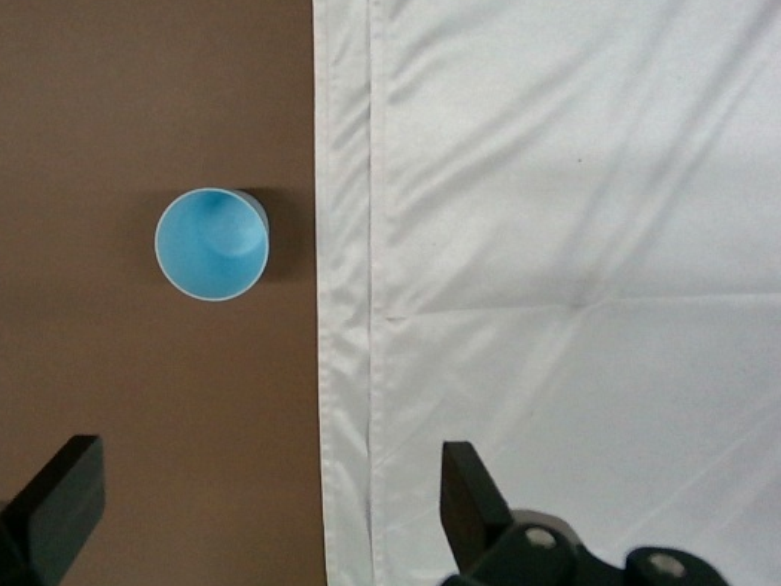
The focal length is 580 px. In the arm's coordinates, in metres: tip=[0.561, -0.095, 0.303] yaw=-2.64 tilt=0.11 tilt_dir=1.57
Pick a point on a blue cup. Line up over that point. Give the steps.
Blue cup: at (213, 228)
Spot straight below the gripper: (316, 258)
Offset right in the image ≈ -0.082 m
Offset up in the image ≈ 0.025 m
Image right, in the arm's axes = (cos(yaw), sin(yaw)) = (cos(-2.64), sin(-2.64)) = (-0.877, -0.481)
Image up, in the arm's axes = (-sin(yaw), cos(yaw)) = (0.481, -0.877)
Move = offset right × image right + offset up × image up = -0.082 × (-0.877, -0.481) + 0.025 × (0.481, -0.877) = (0.084, 0.018) m
New position = tip + move = (0.561, -0.095) + (0.084, 0.018) = (0.645, -0.077) m
Length of the move = √(0.084² + 0.018²) = 0.086 m
Lined up before moving (within 0.02 m)? 0.086 ≥ 0.02, so no
